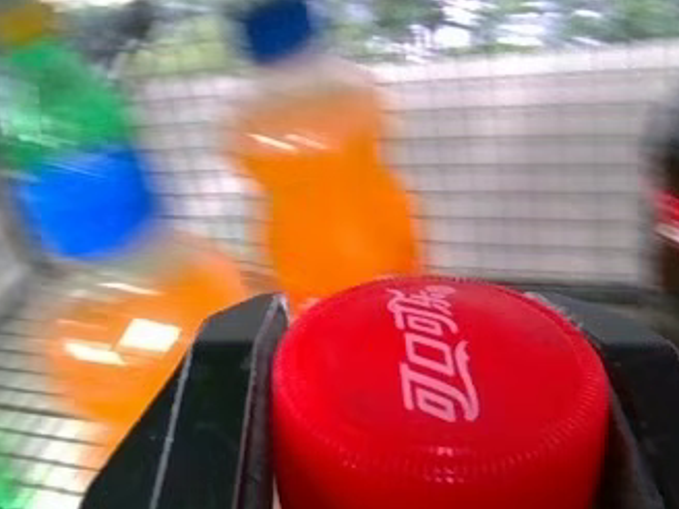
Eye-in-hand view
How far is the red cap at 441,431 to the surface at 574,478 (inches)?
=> 0.5 in
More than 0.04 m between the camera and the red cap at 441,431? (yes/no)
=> yes
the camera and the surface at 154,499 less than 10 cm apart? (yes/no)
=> yes
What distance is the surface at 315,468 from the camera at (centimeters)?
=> 6.6 cm
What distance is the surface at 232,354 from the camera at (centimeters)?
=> 7.6 cm
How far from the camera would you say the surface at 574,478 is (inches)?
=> 2.6 in
